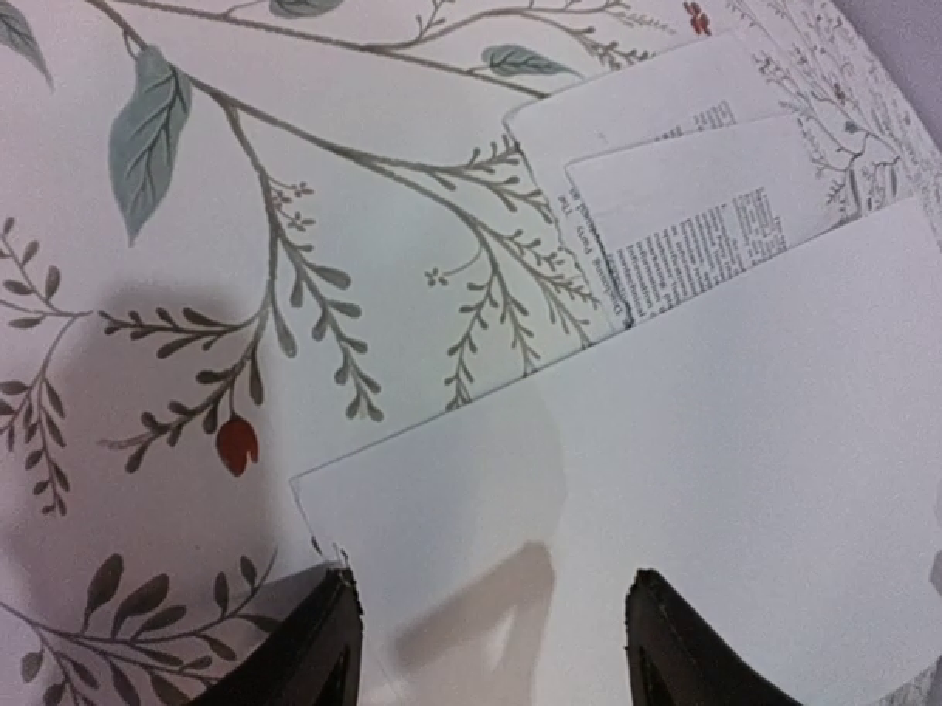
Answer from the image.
What is the Euclidean distance from the gripper fingertips to the sheet at 758,446?
1: 0.12 m
2: 0.07 m

1

